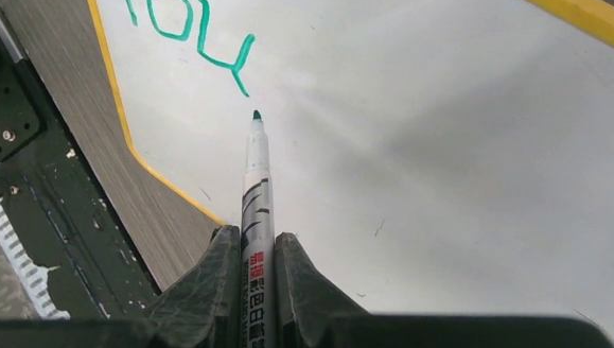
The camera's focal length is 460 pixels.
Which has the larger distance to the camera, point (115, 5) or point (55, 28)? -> point (55, 28)
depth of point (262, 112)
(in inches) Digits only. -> 8.6
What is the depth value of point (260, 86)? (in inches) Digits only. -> 8.1
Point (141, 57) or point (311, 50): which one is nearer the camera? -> point (311, 50)
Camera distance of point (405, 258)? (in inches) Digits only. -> 9.5
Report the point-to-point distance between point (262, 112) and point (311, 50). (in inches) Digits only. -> 2.0
